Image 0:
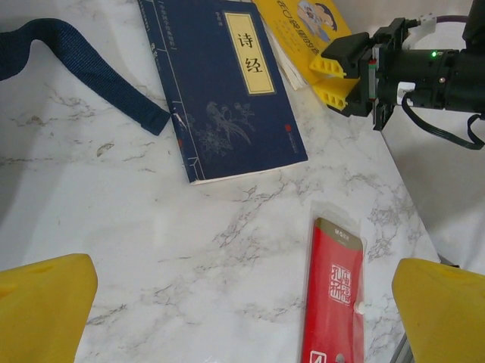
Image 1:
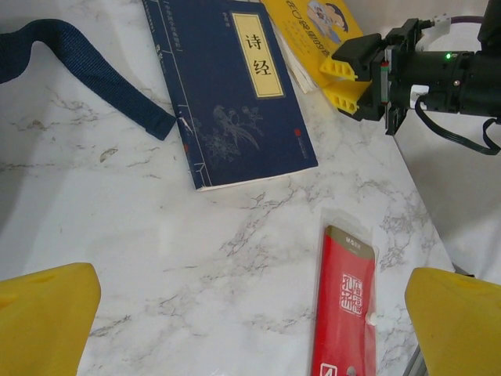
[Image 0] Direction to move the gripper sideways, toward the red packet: right.
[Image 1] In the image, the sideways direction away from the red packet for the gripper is left.
